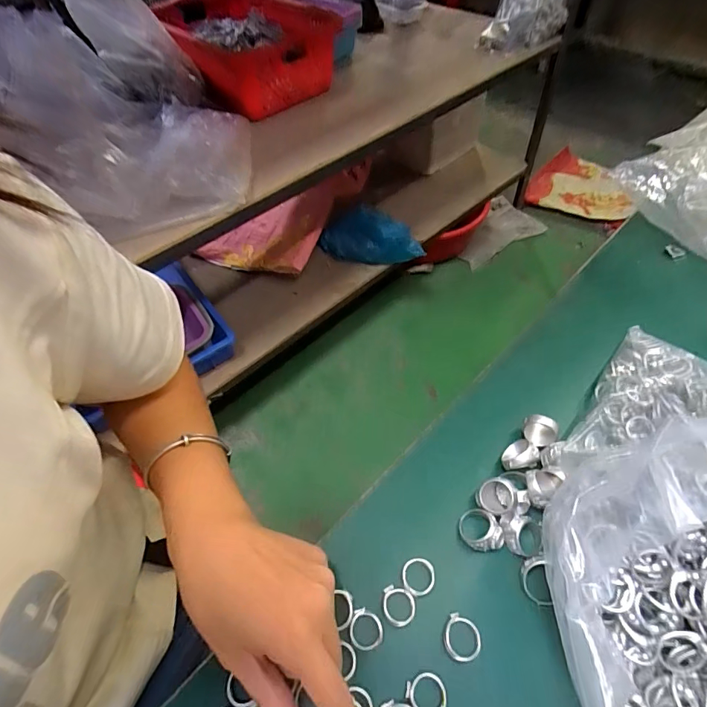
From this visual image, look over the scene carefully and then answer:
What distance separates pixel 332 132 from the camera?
85.2 centimetres

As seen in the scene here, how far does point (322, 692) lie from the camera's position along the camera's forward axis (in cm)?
20.3

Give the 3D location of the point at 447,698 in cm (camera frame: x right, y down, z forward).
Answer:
(5.4, 19.6, 23.9)

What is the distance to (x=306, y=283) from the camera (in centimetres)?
112.3

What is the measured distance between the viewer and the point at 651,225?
1.490 feet

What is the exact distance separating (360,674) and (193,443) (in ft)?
0.59

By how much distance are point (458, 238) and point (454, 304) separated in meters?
0.20

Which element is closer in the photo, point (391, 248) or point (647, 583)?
point (647, 583)

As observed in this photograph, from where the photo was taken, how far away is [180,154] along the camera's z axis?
79.8cm

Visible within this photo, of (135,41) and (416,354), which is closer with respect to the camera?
(135,41)

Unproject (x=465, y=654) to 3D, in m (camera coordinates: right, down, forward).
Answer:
(0.067, 0.179, 0.250)

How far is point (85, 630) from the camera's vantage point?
27.2 centimetres

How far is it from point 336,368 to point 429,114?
69.0 cm

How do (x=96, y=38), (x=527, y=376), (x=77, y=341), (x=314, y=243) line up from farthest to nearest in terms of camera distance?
(x=314, y=243) → (x=96, y=38) → (x=527, y=376) → (x=77, y=341)

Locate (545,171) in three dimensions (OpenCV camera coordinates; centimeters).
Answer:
(71.8, -68.2, 157.4)

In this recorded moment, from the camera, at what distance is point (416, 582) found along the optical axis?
0.27 metres

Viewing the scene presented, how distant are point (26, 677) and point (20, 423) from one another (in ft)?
0.37

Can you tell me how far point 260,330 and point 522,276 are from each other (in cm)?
85.2

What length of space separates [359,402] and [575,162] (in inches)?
49.41

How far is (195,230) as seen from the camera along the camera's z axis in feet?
2.39

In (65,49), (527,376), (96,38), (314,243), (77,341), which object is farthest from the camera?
(314,243)

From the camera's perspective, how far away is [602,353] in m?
0.37

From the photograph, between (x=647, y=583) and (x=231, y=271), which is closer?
(x=647, y=583)
